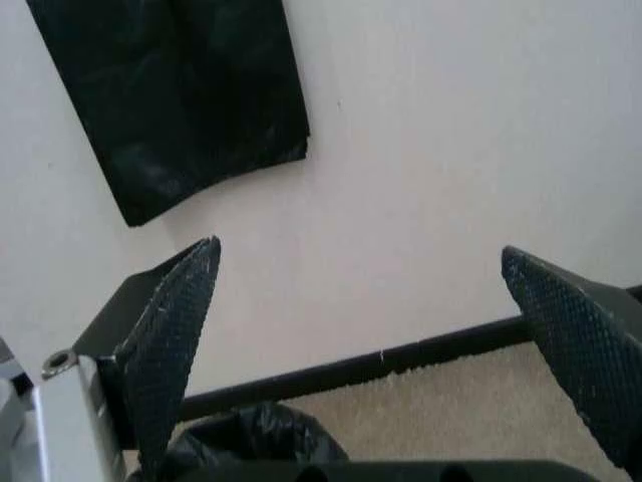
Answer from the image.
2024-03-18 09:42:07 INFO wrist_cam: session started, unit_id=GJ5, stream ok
Prompt: For the point at (451, 151) and the bag at (256, 437), how much farther from the camera is the first? Use a full sentence.
Response: The point at (451, 151) sits deeper in the scene than the bag at (256, 437), by 18.1 centimeters.

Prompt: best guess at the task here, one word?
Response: cleanup

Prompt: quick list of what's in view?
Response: gripper fingers, black plastic sheet or bag, white surface with black edge, crumpled black plastic, beige carpet

Prompt: How much distance lies between the bag at (256, 437) and the point at (451, 151), point to point? Use a full sentence.
Response: In the real scene, the bag at (256, 437) and the point at (451, 151) are separated by 43.7 centimeters, point to point.

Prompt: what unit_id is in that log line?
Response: The unit_id is GJ5.

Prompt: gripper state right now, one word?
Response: open

Prompt: distance camera the surface at (466, 434)
Use a full sentence.
Response: The camera is separated from the surface at (466, 434) by 58.0 centimeters.

Prompt: depth from camera for the surface at (416, 86)
Use a full sentence.
Response: The estimated depth of the surface at (416, 86) from the camera is 49.8 centimeters.

